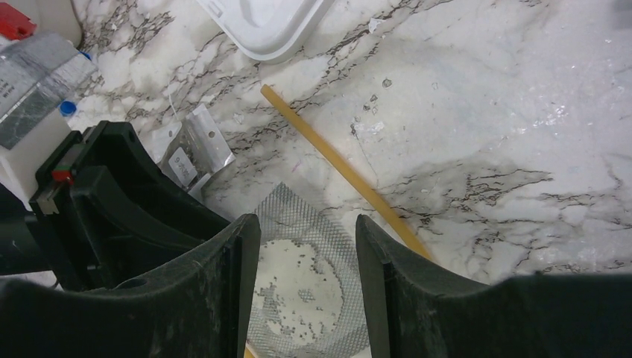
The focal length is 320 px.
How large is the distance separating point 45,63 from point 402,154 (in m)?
0.177

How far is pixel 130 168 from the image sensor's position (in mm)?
202

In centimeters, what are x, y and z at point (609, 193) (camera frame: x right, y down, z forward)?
(13.7, 0.6, 15.1)

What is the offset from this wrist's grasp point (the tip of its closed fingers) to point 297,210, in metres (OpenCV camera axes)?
(-0.009, 0.003, 0.087)

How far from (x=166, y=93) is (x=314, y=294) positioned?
0.221 meters

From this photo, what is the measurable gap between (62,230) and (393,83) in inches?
7.72

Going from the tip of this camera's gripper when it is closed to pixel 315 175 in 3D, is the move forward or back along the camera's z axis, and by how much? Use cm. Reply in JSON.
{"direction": "forward", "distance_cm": 7.7}

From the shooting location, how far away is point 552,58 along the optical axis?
0.514 ft

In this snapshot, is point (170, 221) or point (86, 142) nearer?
point (86, 142)

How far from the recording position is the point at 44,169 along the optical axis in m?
0.154

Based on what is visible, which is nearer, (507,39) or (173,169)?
(507,39)

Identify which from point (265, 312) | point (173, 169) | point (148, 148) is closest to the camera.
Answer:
point (265, 312)

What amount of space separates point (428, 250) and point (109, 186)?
0.589 feet

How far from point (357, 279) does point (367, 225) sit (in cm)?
10.5

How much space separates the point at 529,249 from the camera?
0.551ft

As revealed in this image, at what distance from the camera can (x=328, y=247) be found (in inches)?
8.90

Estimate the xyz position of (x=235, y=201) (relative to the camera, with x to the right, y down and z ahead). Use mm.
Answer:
(-67, 16, 265)

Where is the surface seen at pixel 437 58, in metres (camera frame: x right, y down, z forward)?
(0.068, -0.069, 0.182)

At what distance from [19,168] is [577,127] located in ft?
0.853

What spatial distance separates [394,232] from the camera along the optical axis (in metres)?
0.202

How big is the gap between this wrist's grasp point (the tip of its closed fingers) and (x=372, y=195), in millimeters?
70

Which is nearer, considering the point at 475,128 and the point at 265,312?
the point at 475,128

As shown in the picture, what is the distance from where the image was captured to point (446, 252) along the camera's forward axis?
0.189 m

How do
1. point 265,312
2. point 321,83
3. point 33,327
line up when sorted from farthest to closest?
point 265,312, point 321,83, point 33,327

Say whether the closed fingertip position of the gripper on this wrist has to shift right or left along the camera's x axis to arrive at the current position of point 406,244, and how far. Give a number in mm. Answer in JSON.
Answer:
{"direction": "right", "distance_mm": 59}

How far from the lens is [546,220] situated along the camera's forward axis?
0.536 ft

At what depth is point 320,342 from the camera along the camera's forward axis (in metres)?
0.236
